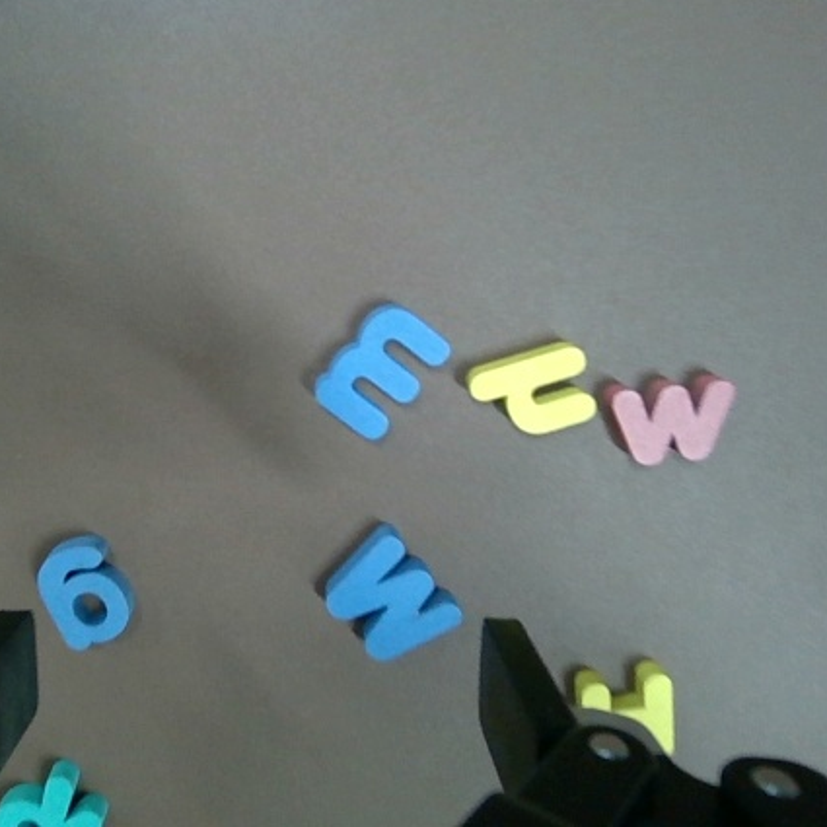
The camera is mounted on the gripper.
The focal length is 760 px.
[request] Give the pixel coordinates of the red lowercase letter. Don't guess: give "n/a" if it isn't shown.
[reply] <670, 417>
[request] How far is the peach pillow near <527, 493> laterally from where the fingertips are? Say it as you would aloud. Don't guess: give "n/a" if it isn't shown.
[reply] n/a
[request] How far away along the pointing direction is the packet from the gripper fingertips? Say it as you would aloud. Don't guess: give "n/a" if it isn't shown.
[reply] n/a
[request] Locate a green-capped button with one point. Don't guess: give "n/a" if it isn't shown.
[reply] n/a
